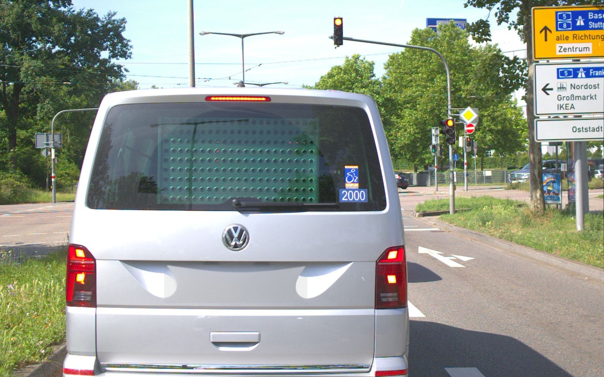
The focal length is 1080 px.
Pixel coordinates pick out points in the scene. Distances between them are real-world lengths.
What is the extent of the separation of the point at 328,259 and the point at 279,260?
1.12ft

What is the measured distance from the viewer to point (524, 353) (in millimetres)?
9202

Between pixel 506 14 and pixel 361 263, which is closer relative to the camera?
pixel 361 263

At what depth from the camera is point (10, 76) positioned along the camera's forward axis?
7915cm

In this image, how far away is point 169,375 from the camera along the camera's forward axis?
541 cm

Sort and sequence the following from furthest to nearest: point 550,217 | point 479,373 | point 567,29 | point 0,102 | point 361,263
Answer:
point 0,102 > point 550,217 > point 567,29 > point 479,373 > point 361,263

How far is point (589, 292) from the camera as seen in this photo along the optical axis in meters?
13.9

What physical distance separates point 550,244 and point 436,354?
11.2 metres

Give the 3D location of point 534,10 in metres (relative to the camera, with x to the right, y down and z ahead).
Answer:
(5.86, -4.33, 26.94)

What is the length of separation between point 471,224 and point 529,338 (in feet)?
57.9

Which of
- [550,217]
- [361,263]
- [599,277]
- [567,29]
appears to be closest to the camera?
[361,263]

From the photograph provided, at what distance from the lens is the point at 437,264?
17910 mm

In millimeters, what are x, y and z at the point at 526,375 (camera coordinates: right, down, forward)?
(1702, 1424, 8085)

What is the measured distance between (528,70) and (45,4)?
55353 mm

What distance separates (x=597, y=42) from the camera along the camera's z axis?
23229mm

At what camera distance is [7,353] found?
739 centimetres

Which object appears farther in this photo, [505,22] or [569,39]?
[505,22]

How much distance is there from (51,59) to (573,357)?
7098 cm

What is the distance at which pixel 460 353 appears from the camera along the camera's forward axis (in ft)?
29.4

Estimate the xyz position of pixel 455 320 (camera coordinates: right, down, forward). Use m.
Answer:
(1.63, 1.41, 11.28)

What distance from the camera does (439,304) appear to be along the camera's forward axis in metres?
12.5

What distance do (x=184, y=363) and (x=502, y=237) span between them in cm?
1822
